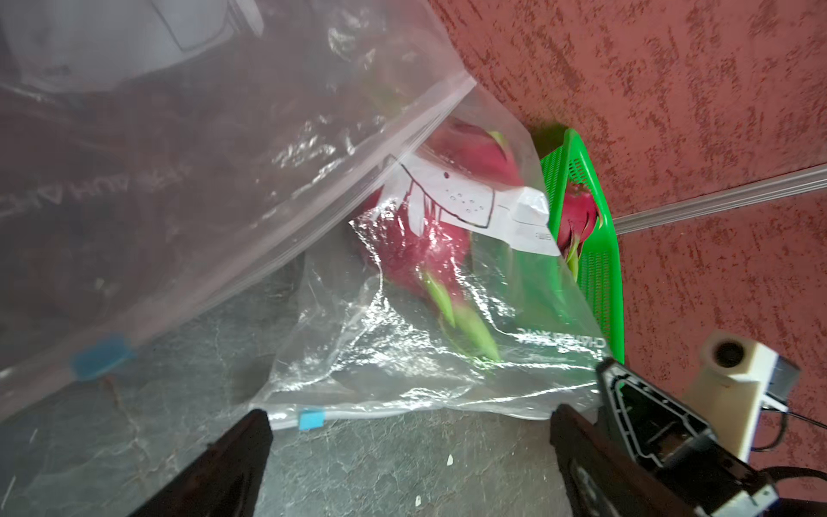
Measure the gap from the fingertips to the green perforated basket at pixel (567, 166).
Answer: Approx. 16.5 in
